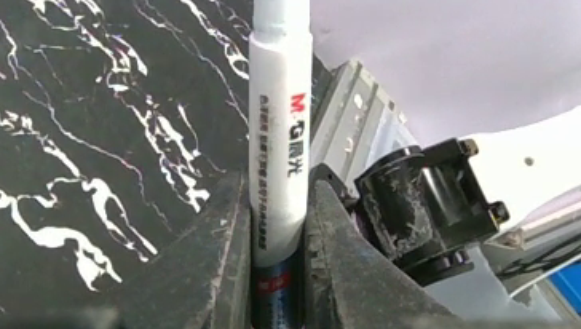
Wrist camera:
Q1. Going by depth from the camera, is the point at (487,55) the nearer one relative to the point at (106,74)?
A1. nope

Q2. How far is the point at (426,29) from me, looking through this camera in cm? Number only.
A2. 70.4

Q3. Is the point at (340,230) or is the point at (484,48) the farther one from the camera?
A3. point at (484,48)

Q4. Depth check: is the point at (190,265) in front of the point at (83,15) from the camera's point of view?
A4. yep

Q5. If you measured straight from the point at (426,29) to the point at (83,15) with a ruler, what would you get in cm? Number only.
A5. 36.9

